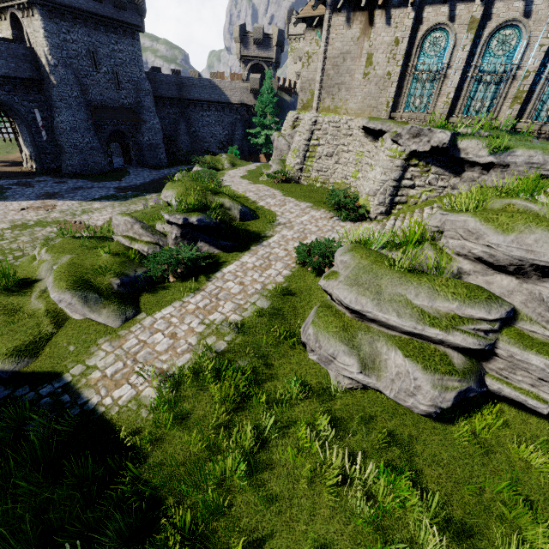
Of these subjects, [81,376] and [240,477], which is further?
[81,376]

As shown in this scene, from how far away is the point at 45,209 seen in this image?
19.4m

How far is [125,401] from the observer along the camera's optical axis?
563 cm

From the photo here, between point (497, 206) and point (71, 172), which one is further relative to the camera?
point (71, 172)

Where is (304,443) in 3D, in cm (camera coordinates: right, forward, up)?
(56, 520, -321)

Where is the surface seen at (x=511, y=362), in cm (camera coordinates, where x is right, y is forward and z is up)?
(450, 521, -167)

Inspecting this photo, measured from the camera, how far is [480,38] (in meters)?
13.3

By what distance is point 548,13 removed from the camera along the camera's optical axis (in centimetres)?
1197

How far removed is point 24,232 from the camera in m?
16.1

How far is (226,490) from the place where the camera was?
14.8 feet

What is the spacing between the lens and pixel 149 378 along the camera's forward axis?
239 inches

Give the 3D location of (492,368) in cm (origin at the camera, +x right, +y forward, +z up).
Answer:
(434, 546, -187)

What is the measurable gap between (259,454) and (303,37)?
66736 mm

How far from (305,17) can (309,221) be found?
53.8 ft

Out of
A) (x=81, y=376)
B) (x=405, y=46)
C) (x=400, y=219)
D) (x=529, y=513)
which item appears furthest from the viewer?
(x=405, y=46)

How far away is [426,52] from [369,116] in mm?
3872

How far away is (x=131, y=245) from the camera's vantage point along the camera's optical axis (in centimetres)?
1038

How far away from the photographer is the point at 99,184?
26859 millimetres

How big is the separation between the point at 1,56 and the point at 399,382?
1577 inches

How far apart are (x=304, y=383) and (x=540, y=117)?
1738cm

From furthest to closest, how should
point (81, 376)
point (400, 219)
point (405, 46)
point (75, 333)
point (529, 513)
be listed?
1. point (405, 46)
2. point (400, 219)
3. point (75, 333)
4. point (81, 376)
5. point (529, 513)

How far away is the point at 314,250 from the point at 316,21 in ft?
62.8

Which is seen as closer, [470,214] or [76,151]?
[470,214]
